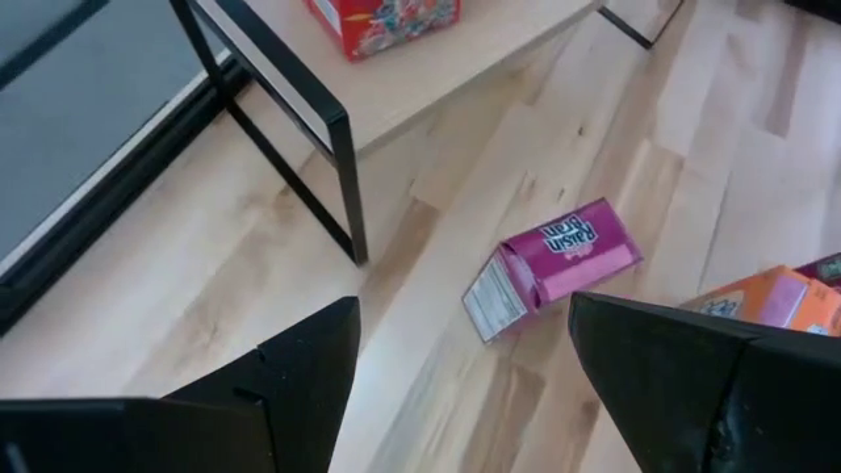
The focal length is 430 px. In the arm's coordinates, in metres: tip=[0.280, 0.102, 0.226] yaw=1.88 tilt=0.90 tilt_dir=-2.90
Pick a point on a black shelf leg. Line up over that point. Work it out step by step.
Black shelf leg: at (348, 181)
Going straight down, the gripper lands at: (414, 432)
Offset right in the image ~ -0.046 m
Offset up in the image ~ 0.107 m
Image right, in the arm's axes = (cos(yaw), sin(yaw)) = (cos(1.88), sin(1.88)) = (-0.304, 0.953)
Image up, in the arm's axes = (-sin(yaw), cos(yaw)) = (-0.953, -0.304)
Move = offset right * image right + offset up * image up = -0.046 * (-0.304, 0.953) + 0.107 * (-0.953, -0.304) = (-0.088, -0.076) m
New position = tip + move = (0.280, 0.102) + (-0.088, -0.076) = (0.192, 0.026) m
Distance to move = sqrt((-0.088)**2 + (-0.076)**2) = 0.116 m
Lined up before moving (within 0.02 m)? 0.116 >= 0.02, so no
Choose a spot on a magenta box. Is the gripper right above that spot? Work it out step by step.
Magenta box: at (552, 267)
Going straight down, the gripper lands at: (414, 432)
Offset right in the image ~ 0.064 m
Offset up in the image ~ 0.063 m
Image right, in the arm's axes = (cos(yaw), sin(yaw)) = (cos(1.88), sin(1.88)) = (-0.304, 0.953)
Image up, in the arm's axes = (-sin(yaw), cos(yaw)) = (-0.953, -0.304)
Move = offset right * image right + offset up * image up = 0.064 * (-0.304, 0.953) + 0.063 * (-0.953, -0.304) = (-0.079, 0.042) m
New position = tip + move = (0.280, 0.102) + (-0.079, 0.042) = (0.201, 0.144) m
Distance to move = sqrt((-0.079)**2 + 0.042**2) = 0.089 m
Lined up (within 0.02 m)? 0.089 >= 0.02, so no
